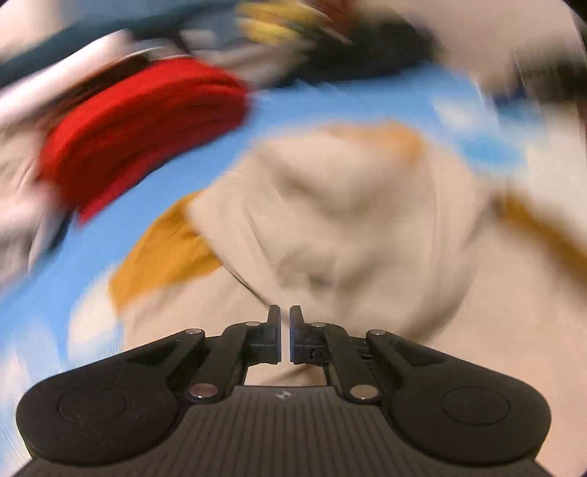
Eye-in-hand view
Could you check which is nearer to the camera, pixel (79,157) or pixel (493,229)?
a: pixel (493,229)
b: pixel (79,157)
a
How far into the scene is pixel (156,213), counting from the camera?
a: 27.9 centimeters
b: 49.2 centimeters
b
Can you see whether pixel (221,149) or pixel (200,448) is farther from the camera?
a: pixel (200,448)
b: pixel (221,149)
b
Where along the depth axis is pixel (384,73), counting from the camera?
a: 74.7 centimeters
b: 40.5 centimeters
a
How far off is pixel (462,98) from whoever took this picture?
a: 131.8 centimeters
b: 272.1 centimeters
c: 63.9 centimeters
c
